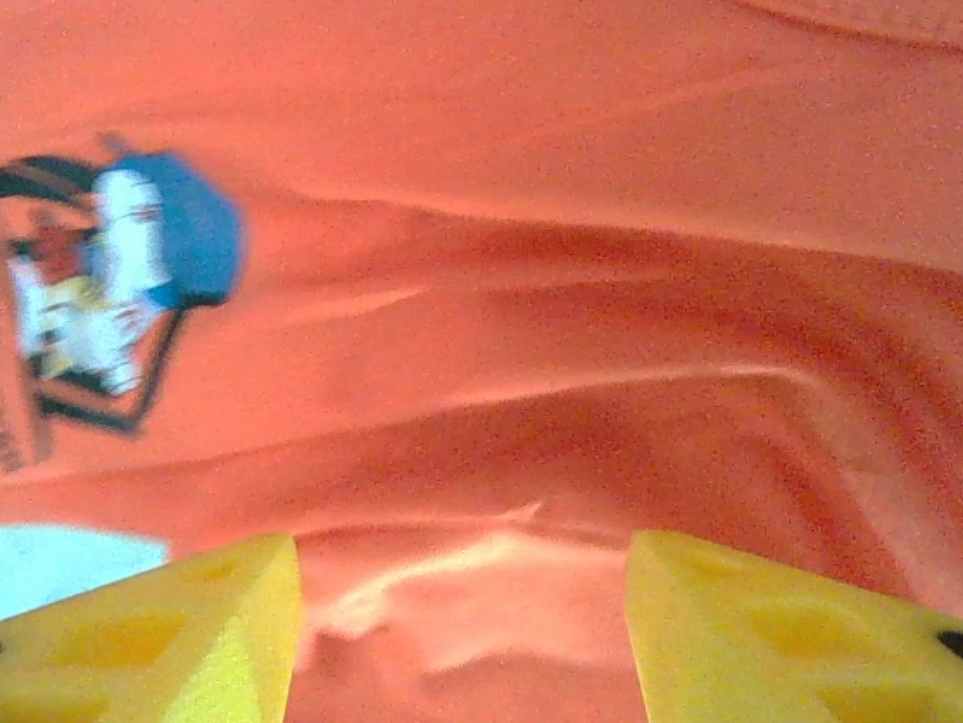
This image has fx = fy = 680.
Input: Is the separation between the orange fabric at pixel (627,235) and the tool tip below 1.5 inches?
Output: No
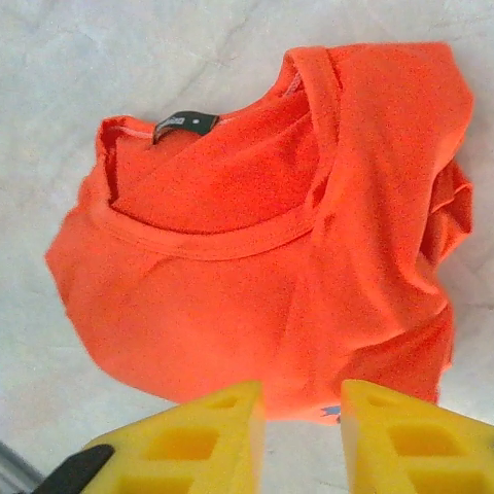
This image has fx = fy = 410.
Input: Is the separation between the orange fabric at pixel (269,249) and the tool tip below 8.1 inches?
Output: Yes
